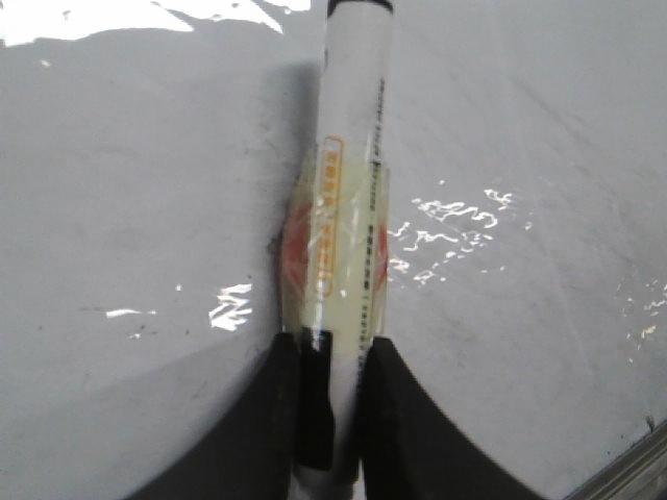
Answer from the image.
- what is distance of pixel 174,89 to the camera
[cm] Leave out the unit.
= 12.1
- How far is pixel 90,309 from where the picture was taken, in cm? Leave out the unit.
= 11.0
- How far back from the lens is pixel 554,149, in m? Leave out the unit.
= 0.176
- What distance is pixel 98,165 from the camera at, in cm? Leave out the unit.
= 11.2
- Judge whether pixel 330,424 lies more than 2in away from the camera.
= Yes.
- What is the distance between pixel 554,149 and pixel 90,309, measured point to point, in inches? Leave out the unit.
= 5.9
